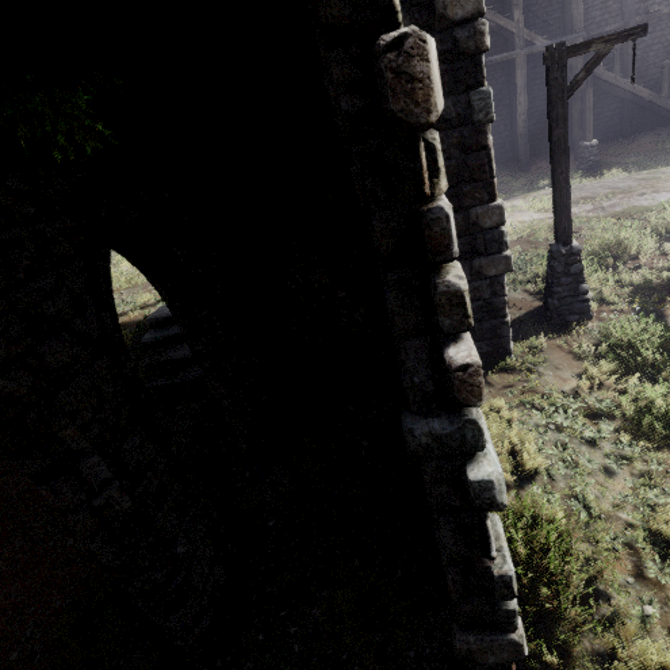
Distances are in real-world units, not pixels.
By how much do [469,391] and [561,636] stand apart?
333cm

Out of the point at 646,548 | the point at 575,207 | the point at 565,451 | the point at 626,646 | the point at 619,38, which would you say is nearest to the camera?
the point at 626,646

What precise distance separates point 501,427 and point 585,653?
3023mm

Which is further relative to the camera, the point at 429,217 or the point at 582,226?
the point at 582,226

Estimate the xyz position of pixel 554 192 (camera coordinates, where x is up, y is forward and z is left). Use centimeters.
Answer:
(280, 836, -434)

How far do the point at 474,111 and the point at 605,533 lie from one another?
19.4 ft

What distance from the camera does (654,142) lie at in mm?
19457

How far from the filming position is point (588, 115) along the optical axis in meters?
17.3

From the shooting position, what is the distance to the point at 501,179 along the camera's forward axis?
65.8ft

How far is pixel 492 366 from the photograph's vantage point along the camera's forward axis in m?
8.28

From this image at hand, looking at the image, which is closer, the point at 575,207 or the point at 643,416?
the point at 643,416

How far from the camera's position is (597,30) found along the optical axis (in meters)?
19.4

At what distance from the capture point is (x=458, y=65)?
602cm

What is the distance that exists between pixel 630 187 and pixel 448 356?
16.6 meters

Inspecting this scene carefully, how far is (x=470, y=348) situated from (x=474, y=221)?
4911 millimetres

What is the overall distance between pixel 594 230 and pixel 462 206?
24.7ft

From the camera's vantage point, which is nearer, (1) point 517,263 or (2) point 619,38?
(2) point 619,38

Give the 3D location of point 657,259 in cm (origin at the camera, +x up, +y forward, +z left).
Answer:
(198, 1093, -842)

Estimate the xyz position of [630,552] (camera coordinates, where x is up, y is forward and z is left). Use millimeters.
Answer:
(-2606, 5013, -3551)

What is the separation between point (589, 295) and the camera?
8887 mm

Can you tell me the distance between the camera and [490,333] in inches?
314

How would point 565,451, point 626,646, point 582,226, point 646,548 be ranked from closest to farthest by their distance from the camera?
point 626,646 → point 646,548 → point 565,451 → point 582,226

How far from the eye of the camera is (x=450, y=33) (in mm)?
5855
